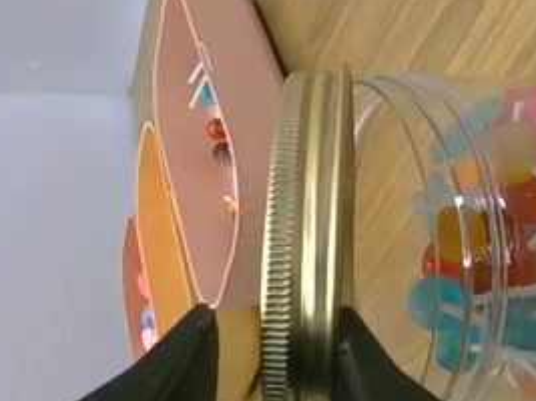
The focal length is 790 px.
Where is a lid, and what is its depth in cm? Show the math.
Position in the image: (306, 293)
Endpoints: (264, 271), (350, 272)
Apparent size = sqrt((350 - 264)^2 + (272 - 271)^2) = 86 px
Real size: about 1.4 cm
Distance = focal length * real size / apparent size = 790 * 1.4 / 86 = 12.9 cm
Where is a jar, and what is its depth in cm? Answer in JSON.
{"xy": [506, 225], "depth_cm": 15.5}
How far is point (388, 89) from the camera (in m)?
0.17
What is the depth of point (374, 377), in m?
0.10
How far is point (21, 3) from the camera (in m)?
0.75
